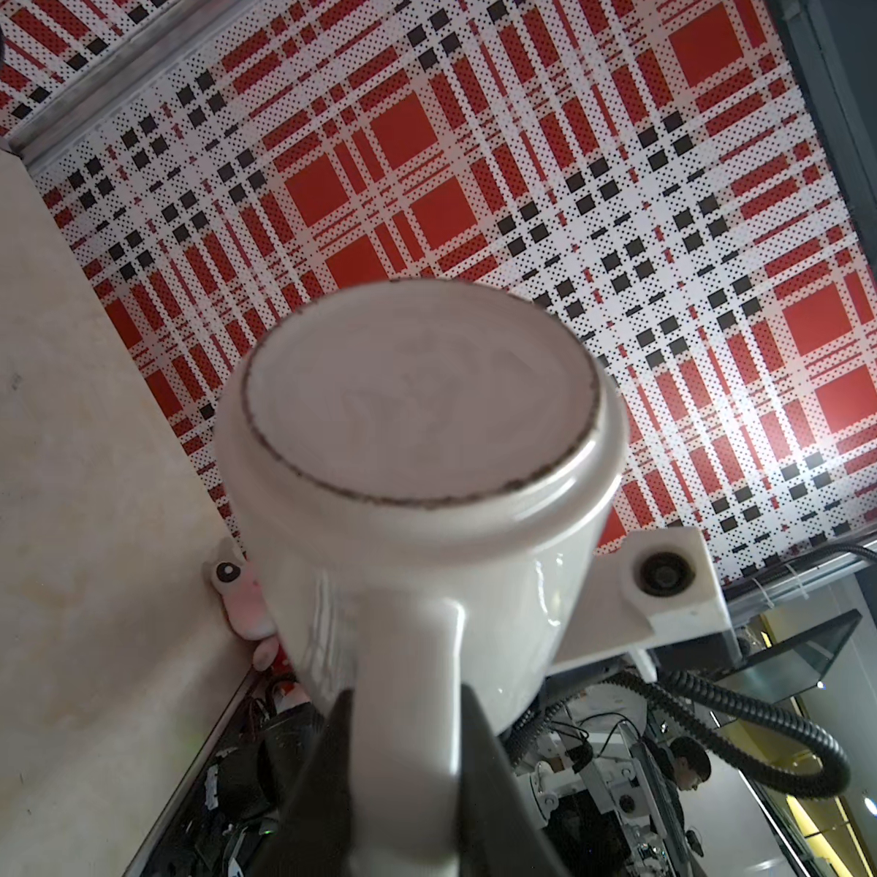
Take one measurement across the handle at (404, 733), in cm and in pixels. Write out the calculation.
Actual span: about 1.5 cm
Endpoints: (350, 732), (459, 736)
Apparent span = sqrt((459 - 350)^2 + (736 - 732)^2) = 109 px
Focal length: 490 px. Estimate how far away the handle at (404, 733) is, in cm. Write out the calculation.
Depth = focal length * actual span / apparent span = 490 * 1.5 / 109 = 6.7 cm
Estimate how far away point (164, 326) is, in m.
0.75
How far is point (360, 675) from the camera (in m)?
0.07
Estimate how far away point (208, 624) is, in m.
0.60
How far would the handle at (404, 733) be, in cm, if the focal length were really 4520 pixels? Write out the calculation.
Depth = focal length * actual span / apparent span = 4520 * 1.5 / 109 = 62.2 cm
